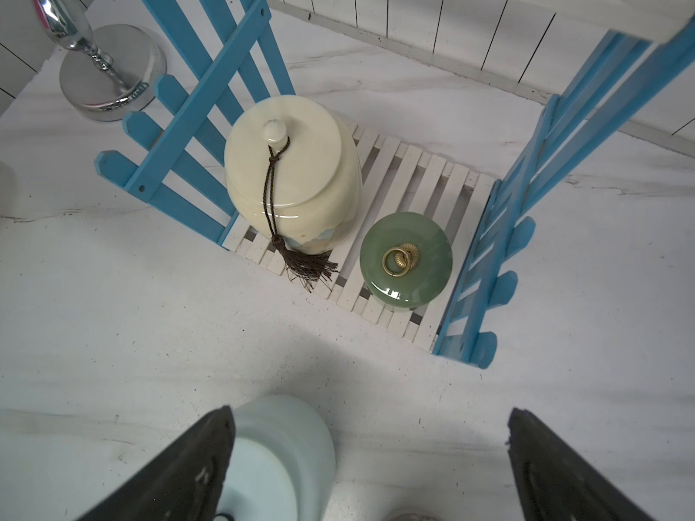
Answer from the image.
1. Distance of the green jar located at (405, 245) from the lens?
0.245 metres
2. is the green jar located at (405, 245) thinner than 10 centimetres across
yes
